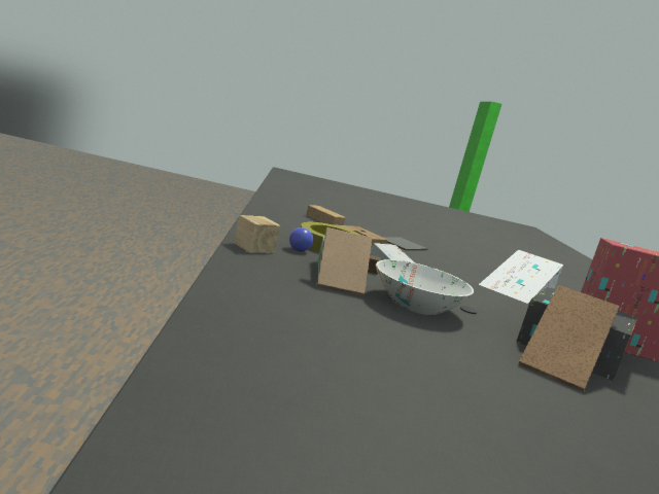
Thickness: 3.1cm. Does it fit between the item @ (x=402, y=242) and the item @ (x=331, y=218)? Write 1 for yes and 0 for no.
1
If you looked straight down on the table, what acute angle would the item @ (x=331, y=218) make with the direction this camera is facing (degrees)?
46 deg
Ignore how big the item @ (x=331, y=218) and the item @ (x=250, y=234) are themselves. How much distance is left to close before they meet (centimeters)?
25.1cm
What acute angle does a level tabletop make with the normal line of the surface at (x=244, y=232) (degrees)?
0 deg
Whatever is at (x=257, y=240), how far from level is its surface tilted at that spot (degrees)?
89 deg
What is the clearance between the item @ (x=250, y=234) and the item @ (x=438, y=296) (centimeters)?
14.4cm
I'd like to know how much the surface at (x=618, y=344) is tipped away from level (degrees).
90 deg
